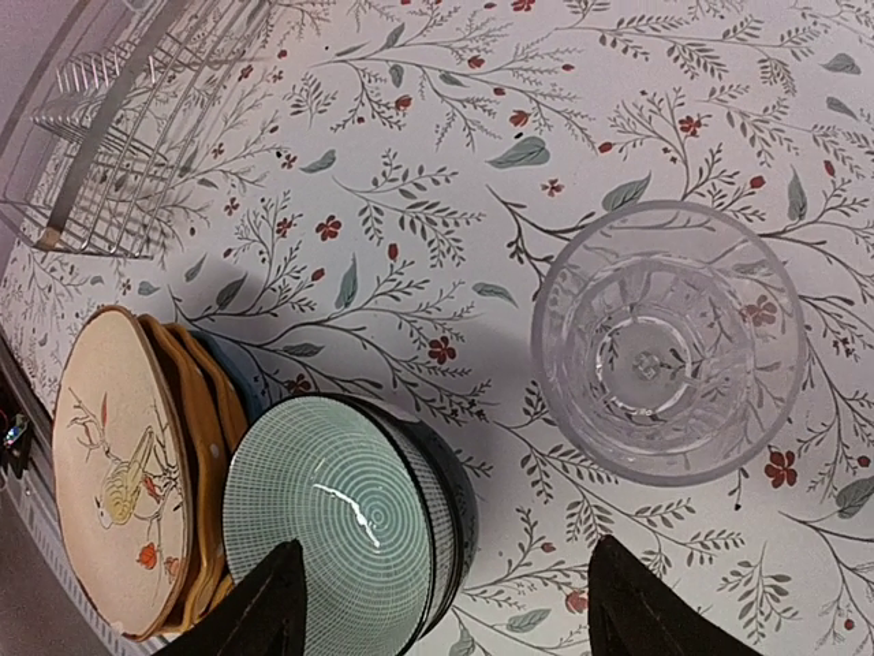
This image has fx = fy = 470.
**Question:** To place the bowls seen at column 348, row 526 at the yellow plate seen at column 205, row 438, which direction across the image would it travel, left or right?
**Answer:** Left.

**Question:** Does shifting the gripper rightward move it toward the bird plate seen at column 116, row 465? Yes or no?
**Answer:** No.

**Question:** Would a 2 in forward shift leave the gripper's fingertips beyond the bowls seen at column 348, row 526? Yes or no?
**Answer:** No.

